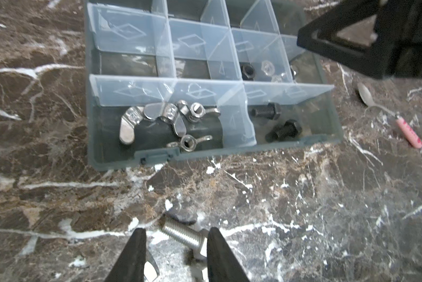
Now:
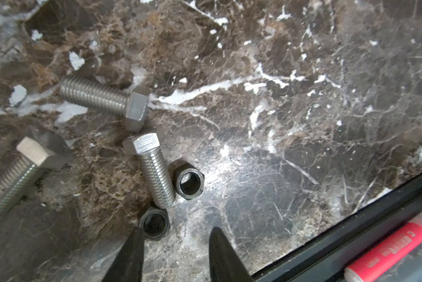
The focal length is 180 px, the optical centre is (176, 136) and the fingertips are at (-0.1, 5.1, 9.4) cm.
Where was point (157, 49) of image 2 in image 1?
[212, 201]
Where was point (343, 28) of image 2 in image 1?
[320, 194]
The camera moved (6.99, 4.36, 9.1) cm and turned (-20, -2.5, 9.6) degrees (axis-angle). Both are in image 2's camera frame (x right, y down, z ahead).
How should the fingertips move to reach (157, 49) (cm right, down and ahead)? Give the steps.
Match in image 1: (212, 201)
Lens distortion: small, but non-square pixels can throw off triangulation
Depth: about 12.6 cm
Right of the camera: about -1.3 cm
Down from the camera: about -5.7 cm
Offset = (right, down, depth) - fingertips = (-1.3, -5.7, 12.6) - (-0.1, 5.1, 9.4) = (-1.2, -10.8, 3.2) cm
Between the fingers? no
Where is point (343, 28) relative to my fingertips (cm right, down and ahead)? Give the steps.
Match in image 1: (320, 194)
Lens distortion: small, but non-square pixels can throw off triangulation
Depth: about 16.4 cm
Right of the camera: about 15.3 cm
Down from the camera: about -9.3 cm
Offset = (right, down, depth) - fingertips = (15.3, -9.3, 16.4) - (-0.1, 5.1, 9.4) = (15.4, -14.4, 7.0) cm
Between the fingers? no
